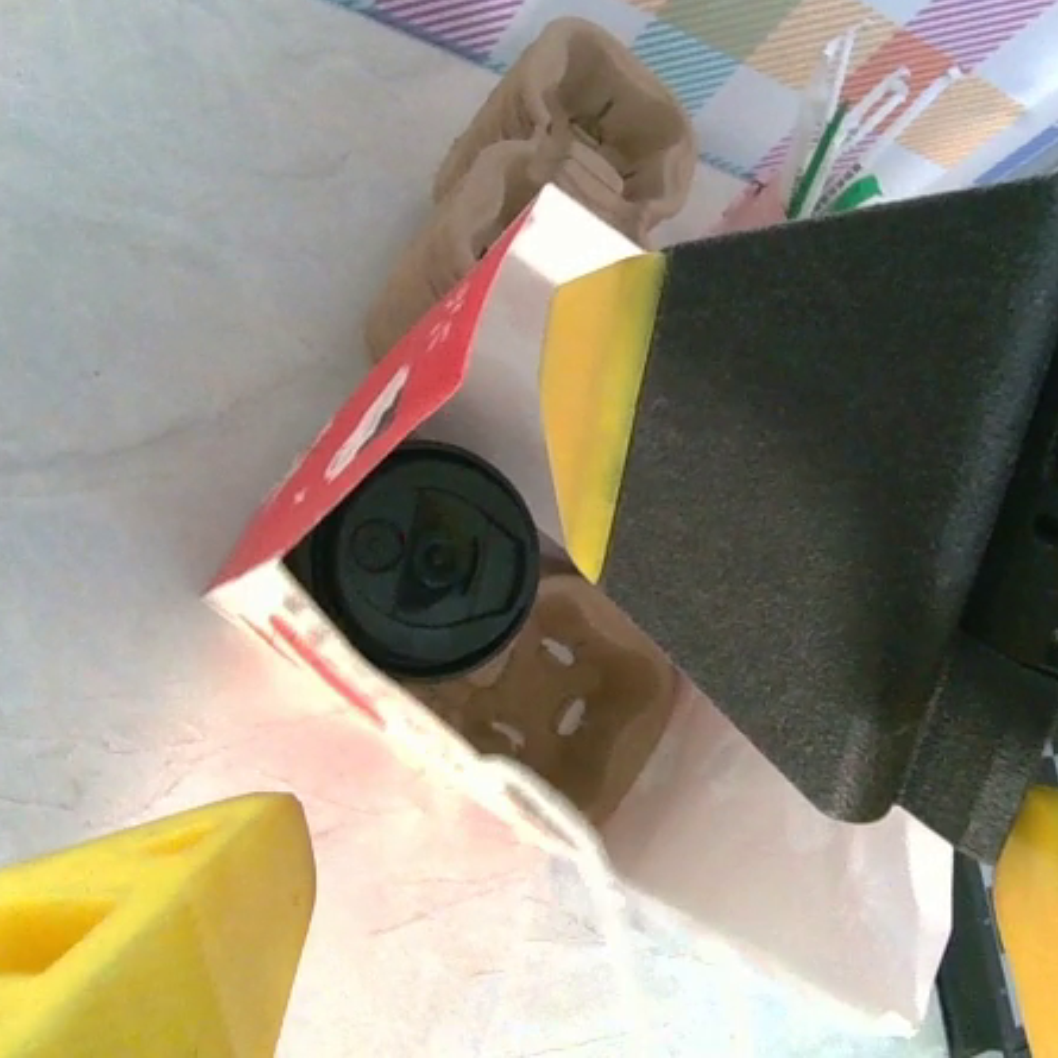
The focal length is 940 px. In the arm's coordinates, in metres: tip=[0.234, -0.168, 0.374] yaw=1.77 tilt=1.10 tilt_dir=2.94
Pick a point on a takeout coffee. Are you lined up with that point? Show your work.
Takeout coffee: at (417, 559)
Going straight down, the gripper lands at: (54, 963)
Gap right in the image ≈ 0.058 m
Gap up in the image ≈ 0.123 m
Image right, in the arm's axes = (cos(yaw), sin(yaw)) = (cos(1.77), sin(1.77)) = (-0.198, 0.980)
Image up, in the arm's axes = (-sin(yaw), cos(yaw)) = (-0.980, -0.198)
Move = gap right · image right + gap up · image up = 0.058 · (-0.198, 0.980) + 0.123 · (-0.980, -0.198) = (-0.132, 0.032) m
Goal = tip + move = (0.234, -0.168) + (-0.132, 0.032) = (0.102, -0.136) m
Distance to move = √((-0.132)² + 0.032²) = 0.136 m
Lined up (within 0.02 m)? 0.136 ≥ 0.02, so no
